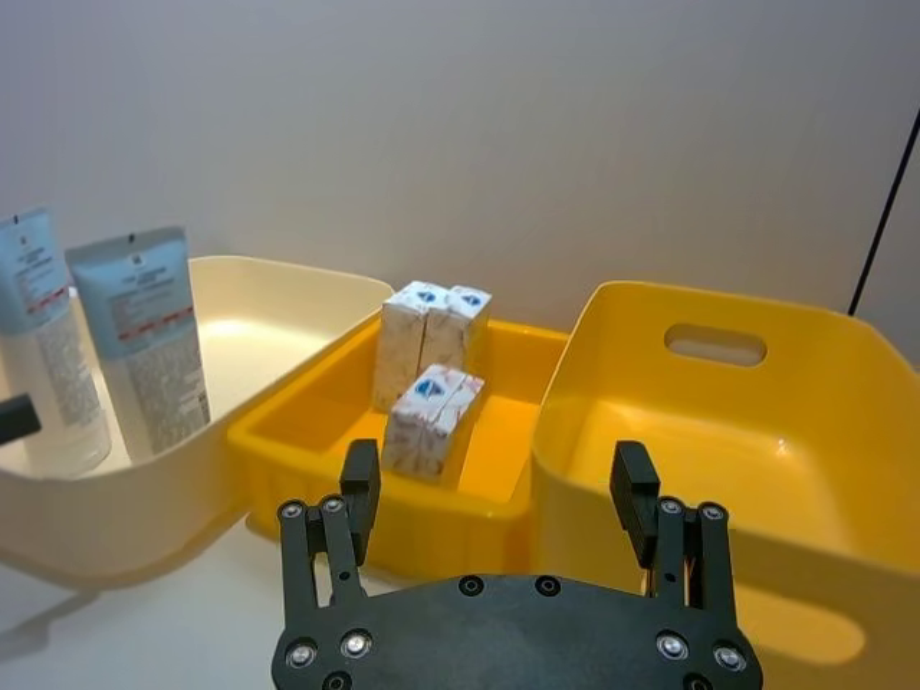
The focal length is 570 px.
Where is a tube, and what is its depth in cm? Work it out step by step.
Location: (132, 276)
Edge pixels: (99, 358), (196, 327)
Apparent size = √((196 − 99)² + (358 − 327)²) = 102 px
Actual size ≈ 5.7 cm
Distance = focal length × actual size / apparent size = 570 × 5.7 / 102 = 31.9 cm
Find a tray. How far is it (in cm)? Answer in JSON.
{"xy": [433, 532], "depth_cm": 29.7}
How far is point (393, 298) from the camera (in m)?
0.44
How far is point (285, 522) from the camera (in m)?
0.14
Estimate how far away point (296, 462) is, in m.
0.30
